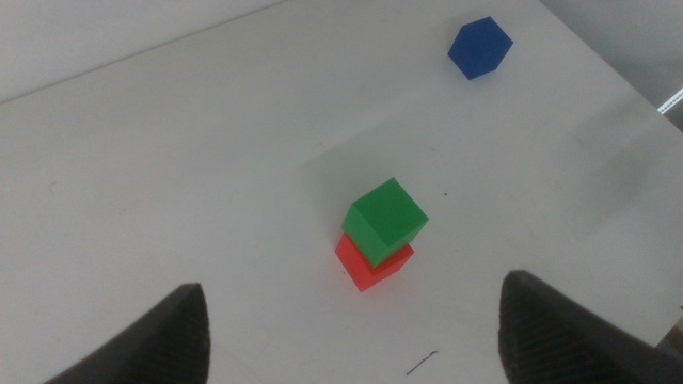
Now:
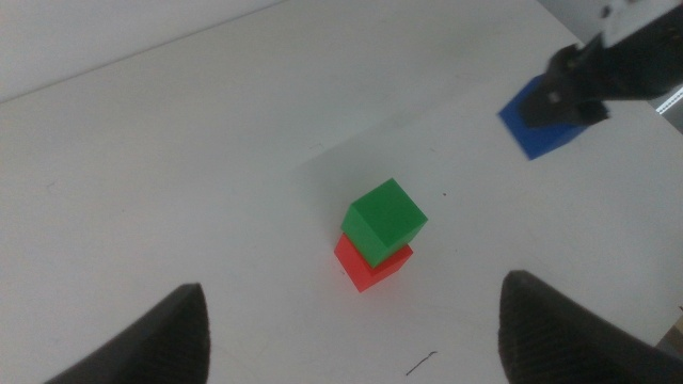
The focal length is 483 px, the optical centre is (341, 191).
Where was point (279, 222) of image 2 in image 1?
[279, 222]
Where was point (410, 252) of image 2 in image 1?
[411, 251]
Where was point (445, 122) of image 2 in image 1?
[446, 121]
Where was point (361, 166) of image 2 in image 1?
[362, 166]
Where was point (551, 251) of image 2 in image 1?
[552, 250]
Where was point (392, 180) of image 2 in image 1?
[393, 180]
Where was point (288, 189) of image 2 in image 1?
[289, 188]
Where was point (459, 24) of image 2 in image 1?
[460, 23]
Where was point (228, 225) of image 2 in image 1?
[229, 225]
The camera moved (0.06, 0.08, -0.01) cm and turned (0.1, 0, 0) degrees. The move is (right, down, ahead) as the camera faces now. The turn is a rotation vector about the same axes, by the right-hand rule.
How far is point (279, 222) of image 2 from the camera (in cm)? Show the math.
In image 1: (279, 222)
Lens distortion: small
Corrected for the turn = (279, 222) rotated by (-0.1, 0, 0) degrees = (279, 223)
Shift in y = 223 − 222 = 1 px, too small to triangulate
Depth by eye ≈ 51.5 cm
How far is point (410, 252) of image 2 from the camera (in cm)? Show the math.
In image 1: (411, 251)
Lens distortion: small
Corrected for the turn = (411, 251) rotated by (-0.1, 0, 0) degrees = (411, 252)
Shift in x = 411 − 410 = 1 px, too small to triangulate
Depth by eye ≈ 43.8 cm
